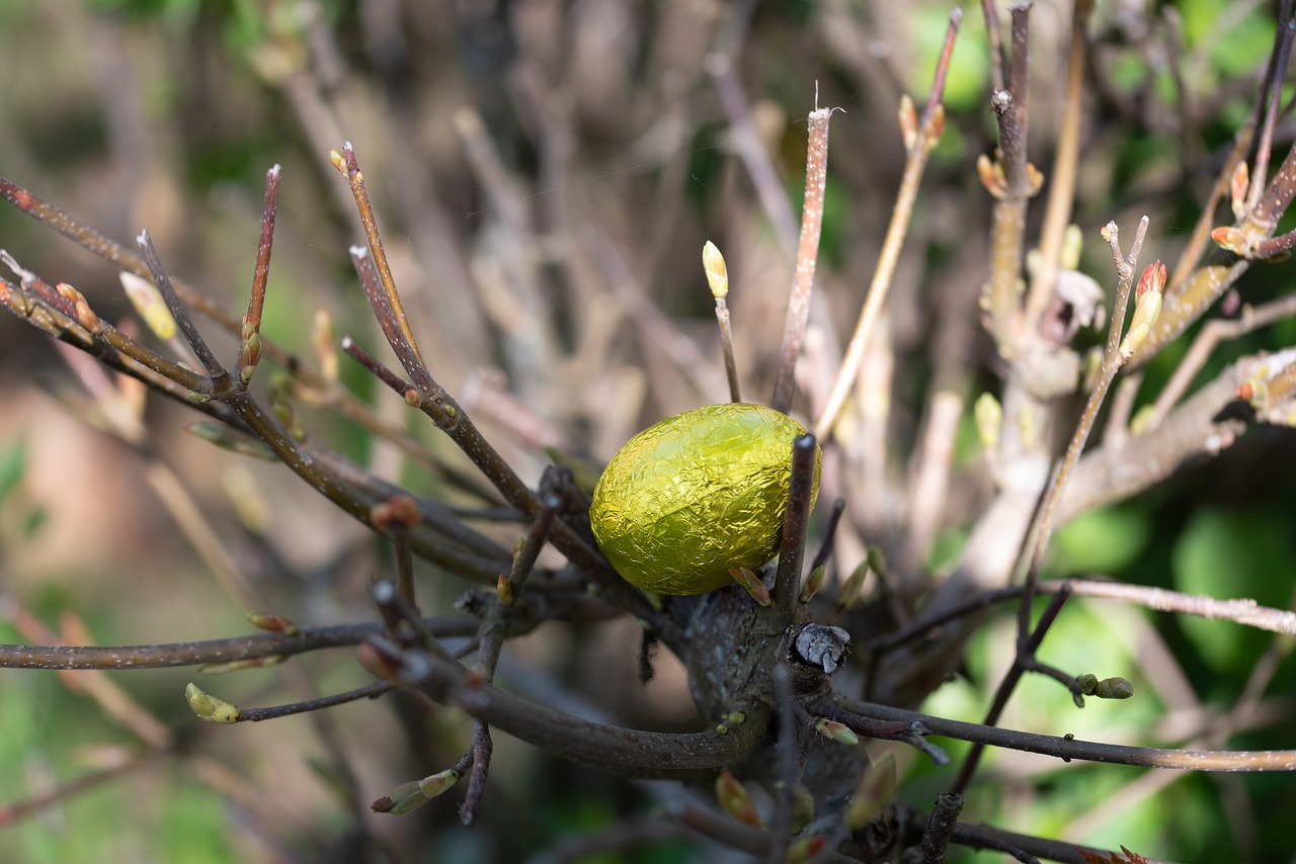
object length the twig at (1083, 423):
0.07 meters
depth of the bud on twig at (1144, 310):
0.20 meters
the yellow-green foil wrapper at (697, 497) width (real):
0.03 meters
viewer distance to the yellow-green foil wrapper at (697, 497):
0.20 meters
